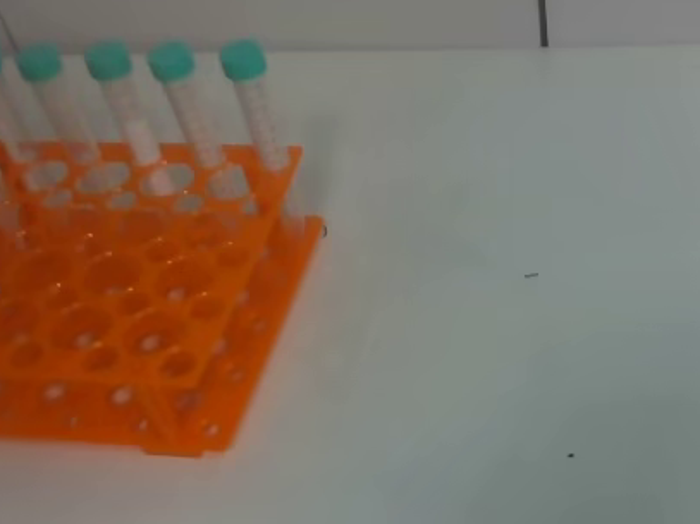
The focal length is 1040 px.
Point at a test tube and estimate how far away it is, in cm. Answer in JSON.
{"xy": [171, 59], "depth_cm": 50.7}
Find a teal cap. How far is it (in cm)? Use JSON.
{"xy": [243, 55], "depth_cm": 50.2}
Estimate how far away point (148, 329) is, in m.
0.472
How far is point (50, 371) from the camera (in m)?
0.450
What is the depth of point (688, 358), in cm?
51.1
